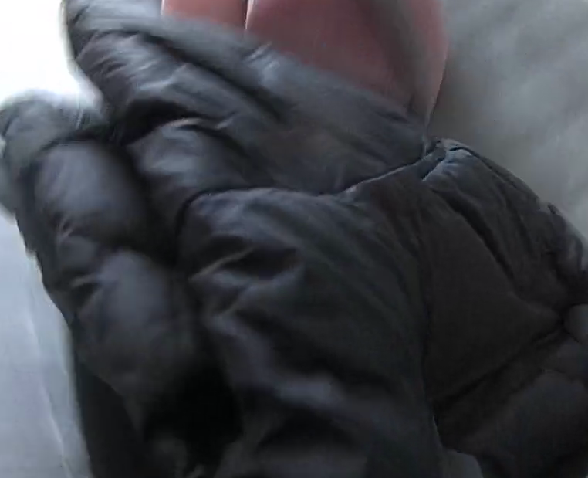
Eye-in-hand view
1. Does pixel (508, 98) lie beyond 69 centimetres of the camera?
yes
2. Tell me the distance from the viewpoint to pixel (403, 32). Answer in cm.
80.7 centimetres
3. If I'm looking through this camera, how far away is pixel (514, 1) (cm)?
99.2 centimetres
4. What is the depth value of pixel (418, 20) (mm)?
780 millimetres
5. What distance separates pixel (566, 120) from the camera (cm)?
83.6 centimetres
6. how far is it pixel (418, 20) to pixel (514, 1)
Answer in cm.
42.8 centimetres
